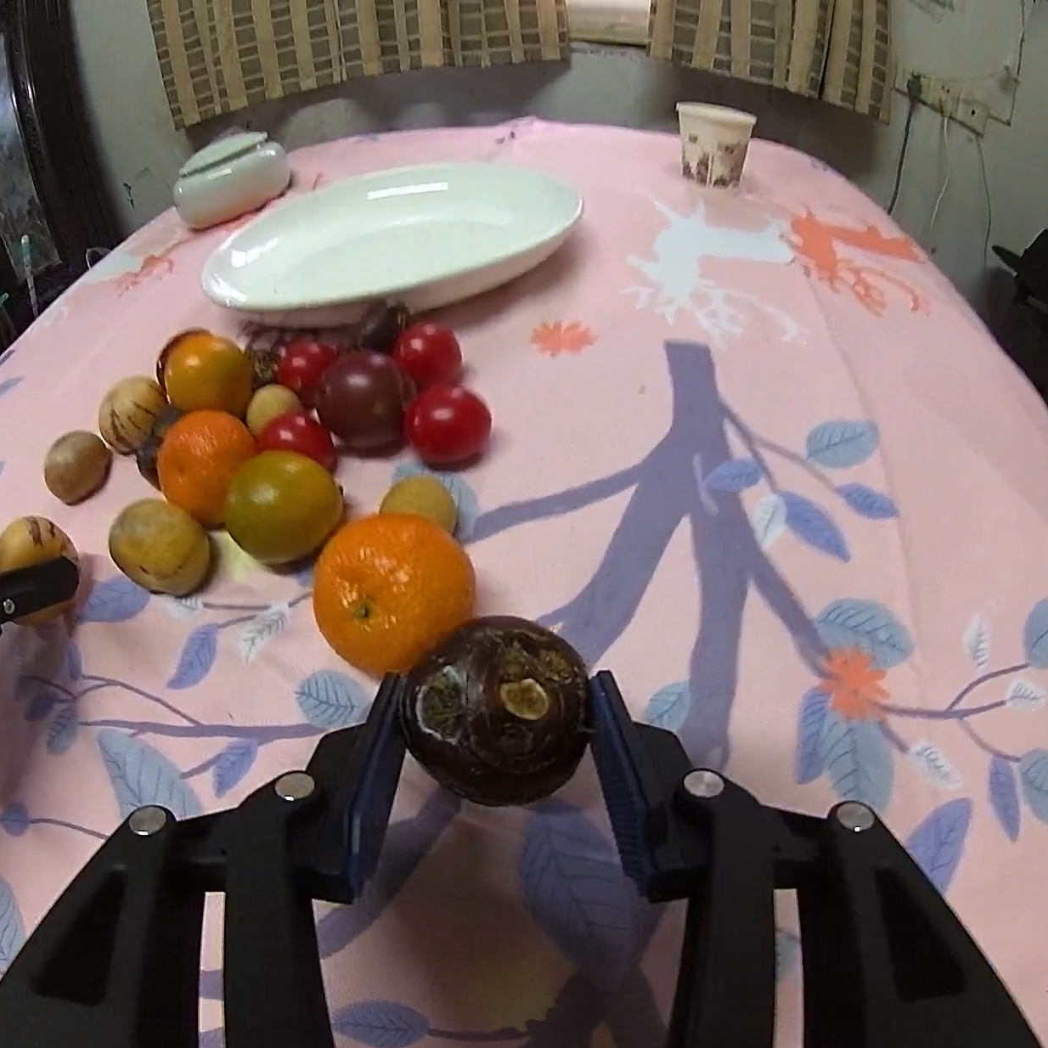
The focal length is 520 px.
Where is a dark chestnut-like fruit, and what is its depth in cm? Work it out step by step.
Pixel: (497, 710)
Edge pixels: (433, 777), (573, 649)
Span in the image = sqrt((573 - 433)^2 + (777 - 649)^2) = 190 px
Actual span: about 4.1 cm
Depth = focal length * actual span / span in the image = 520 * 4.1 / 190 = 11.2 cm
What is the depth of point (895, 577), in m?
0.16
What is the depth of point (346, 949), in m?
0.11
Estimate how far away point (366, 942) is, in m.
0.11
